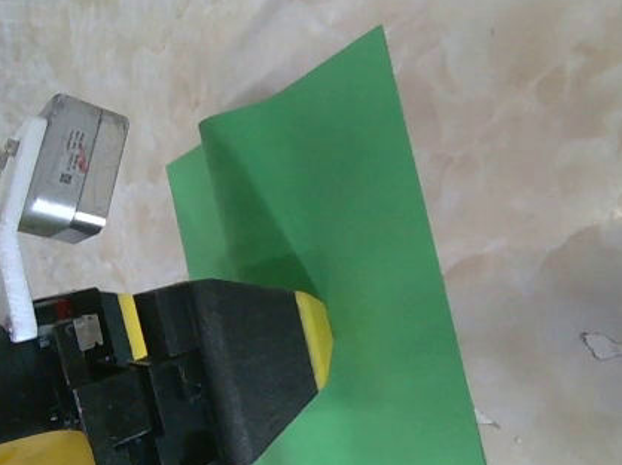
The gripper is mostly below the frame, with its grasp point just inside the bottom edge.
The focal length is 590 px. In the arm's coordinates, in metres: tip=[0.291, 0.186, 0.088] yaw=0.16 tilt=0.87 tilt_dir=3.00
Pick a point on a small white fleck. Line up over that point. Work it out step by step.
Small white fleck: at (610, 348)
Where the gripper would land: (620, 335)
Offset right in the image ≈ -0.003 m
Offset up in the image ≈ -0.004 m
Image right, in the arm's axes = (cos(yaw), sin(yaw)) = (cos(0.16), sin(0.16)) = (0.987, 0.159)
Image up, in the arm's axes = (-sin(yaw), cos(yaw)) = (-0.159, 0.987)
Move = offset right * image right + offset up * image up = -0.003 * (0.987, 0.159) + (-0.004) * (-0.159, 0.987) = (-0.002, -0.004) m
New position = tip + move = (0.291, 0.186) + (-0.002, -0.004) = (0.289, 0.182) m
Length of the move = sqrt((-0.002)^2 + (-0.004)^2) = 0.004 m
Lined up to begin with (within 0.02 m)? 0.004 < 0.02, so yes
